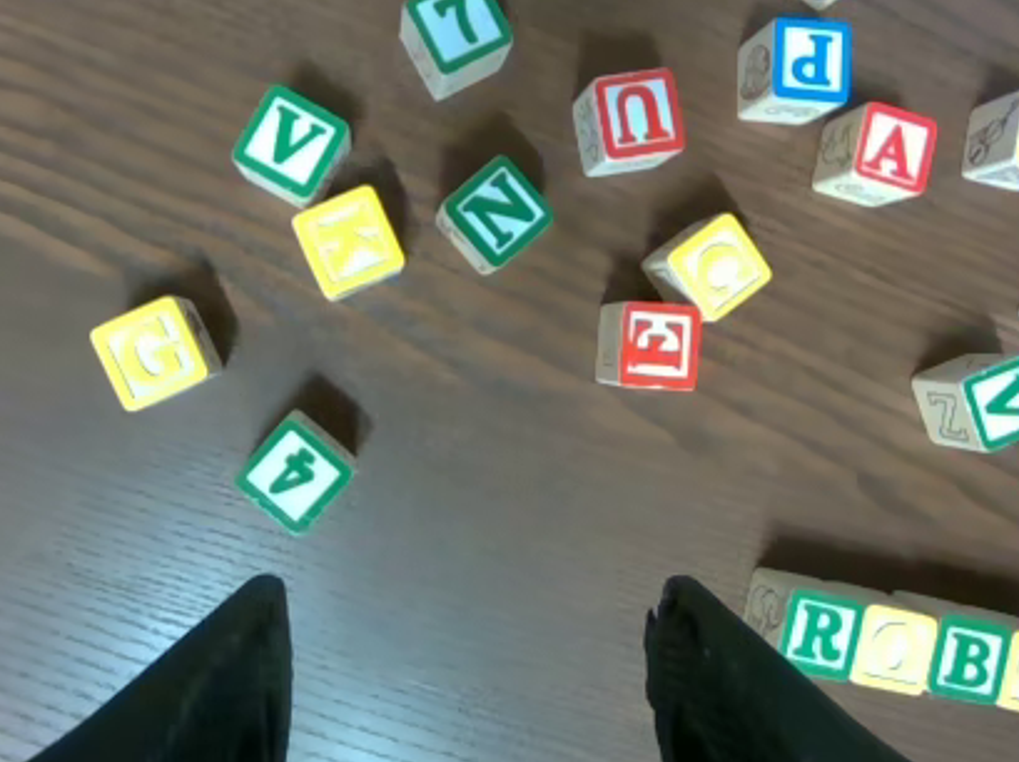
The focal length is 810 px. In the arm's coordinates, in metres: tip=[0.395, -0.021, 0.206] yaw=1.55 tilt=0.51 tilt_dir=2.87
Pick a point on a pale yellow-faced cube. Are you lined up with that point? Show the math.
Pale yellow-faced cube: pixel (703, 270)
Spot straight below the gripper: (382, 444)
Error right in the image: about 0.113 m
Error up in the image: about 0.065 m
Image right, in the arm's axes = (cos(yaw), sin(yaw)) = (cos(1.55), sin(1.55)) = (0.021, 1.000)
Image up, in the arm's axes = (-sin(yaw), cos(yaw)) = (-1.000, 0.021)
Move = error right * image right + error up * image up = 0.113 * (0.021, 1.000) + 0.065 * (-1.000, 0.021) = (-0.063, 0.114) m
Goal = tip + move = (0.395, -0.021) + (-0.063, 0.114) = (0.332, 0.093) m
Length of the move = sqrt((-0.063)^2 + 0.114^2) = 0.130 m
Lined up (within 0.02 m)? 0.130 >= 0.02, so no
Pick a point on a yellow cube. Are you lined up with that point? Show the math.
Yellow cube: pixel (150, 344)
Spot straight below the gripper: (382, 444)
Error right in the image: about -0.078 m
Error up in the image: about 0.036 m
Image right, in the arm's axes = (cos(yaw), sin(yaw)) = (cos(1.55), sin(1.55)) = (0.021, 1.000)
Image up, in the arm's axes = (-sin(yaw), cos(yaw)) = (-1.000, 0.021)
Move = error right * image right + error up * image up = -0.078 * (0.021, 1.000) + 0.036 * (-1.000, 0.021) = (-0.038, -0.077) m
Goal = tip + move = (0.395, -0.021) + (-0.038, -0.077) = (0.357, -0.098) m
Length of the move = sqrt((-0.038)^2 + (-0.077)^2) = 0.086 m
Lined up (within 0.02 m)? 0.086 >= 0.02, so no
